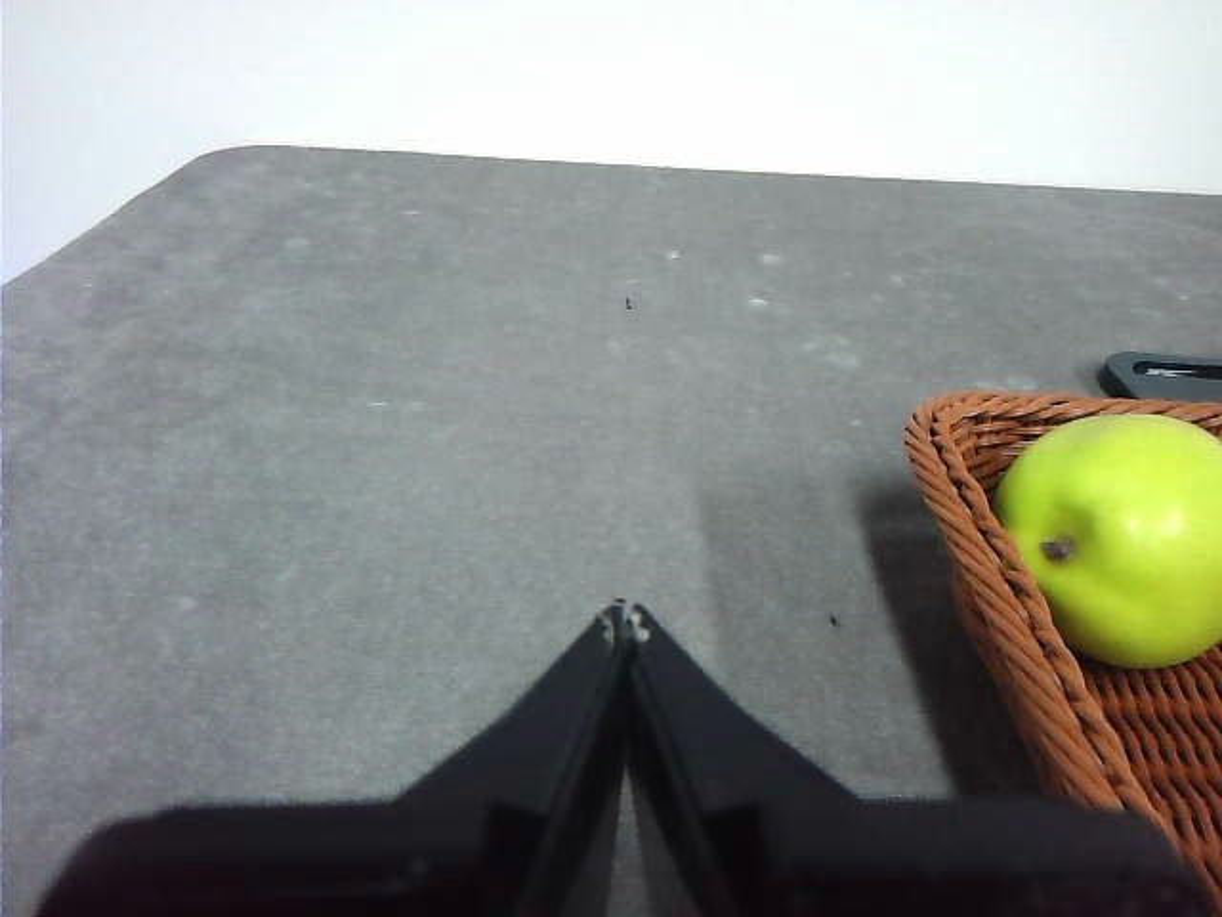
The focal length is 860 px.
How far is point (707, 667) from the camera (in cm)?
27.4
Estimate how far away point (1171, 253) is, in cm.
61.5
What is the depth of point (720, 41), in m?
0.67
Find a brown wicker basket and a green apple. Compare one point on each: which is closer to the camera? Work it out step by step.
Brown wicker basket: at (1089, 755), depth ≈ 17.9 cm
Green apple: at (1110, 505), depth ≈ 22.9 cm
Depths: 17.9 < 22.9
Answer: brown wicker basket
